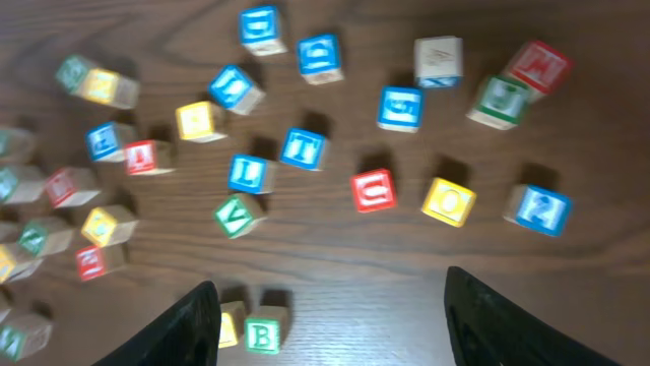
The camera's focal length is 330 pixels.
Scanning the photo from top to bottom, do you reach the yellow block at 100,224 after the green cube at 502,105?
yes

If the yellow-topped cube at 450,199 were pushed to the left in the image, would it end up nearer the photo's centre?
yes

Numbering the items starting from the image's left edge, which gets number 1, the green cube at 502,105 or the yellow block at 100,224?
the yellow block

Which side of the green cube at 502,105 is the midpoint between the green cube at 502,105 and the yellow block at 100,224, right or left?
left

